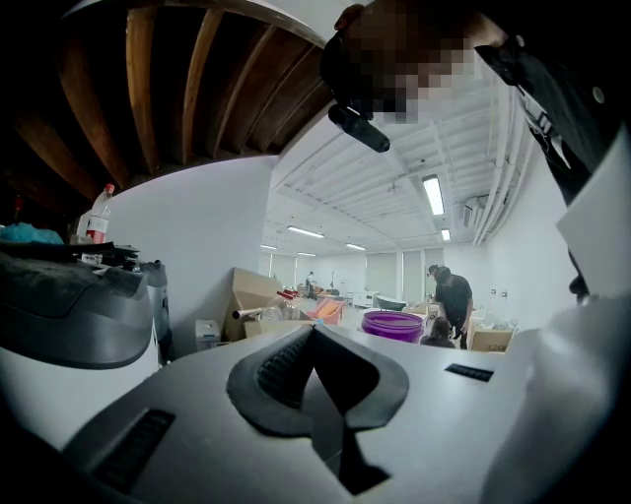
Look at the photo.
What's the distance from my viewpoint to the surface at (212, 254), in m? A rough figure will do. 1.2
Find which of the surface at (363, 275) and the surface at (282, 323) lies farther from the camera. surface at (363, 275)
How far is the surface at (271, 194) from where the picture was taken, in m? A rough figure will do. 2.5
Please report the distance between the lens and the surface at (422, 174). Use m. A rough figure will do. 1.6
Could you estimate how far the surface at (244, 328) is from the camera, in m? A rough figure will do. 0.7
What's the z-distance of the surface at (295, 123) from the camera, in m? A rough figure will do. 1.2
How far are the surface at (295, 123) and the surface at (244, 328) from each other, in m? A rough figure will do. 1.8
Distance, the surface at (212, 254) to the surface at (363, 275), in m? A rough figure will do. 5.2
